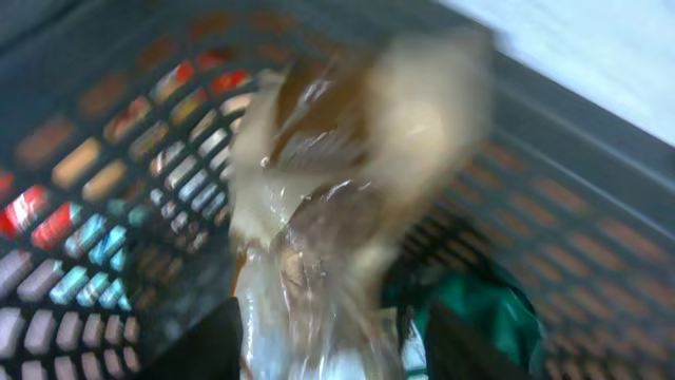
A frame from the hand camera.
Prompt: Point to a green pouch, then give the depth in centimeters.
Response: (479, 306), 19.8 cm

